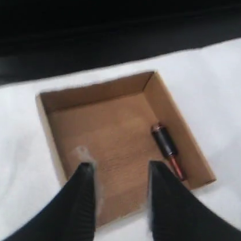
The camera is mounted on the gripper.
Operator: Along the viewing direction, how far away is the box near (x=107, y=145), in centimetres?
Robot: ~35.9cm
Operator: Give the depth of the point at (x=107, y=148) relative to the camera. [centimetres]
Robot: ~35.6cm
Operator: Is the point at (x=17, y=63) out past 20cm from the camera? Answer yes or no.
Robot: yes
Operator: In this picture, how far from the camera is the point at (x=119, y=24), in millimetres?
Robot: ~466mm
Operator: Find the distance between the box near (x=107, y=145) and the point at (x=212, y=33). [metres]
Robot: ~0.295m
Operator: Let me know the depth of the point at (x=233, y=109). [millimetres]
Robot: ~422mm
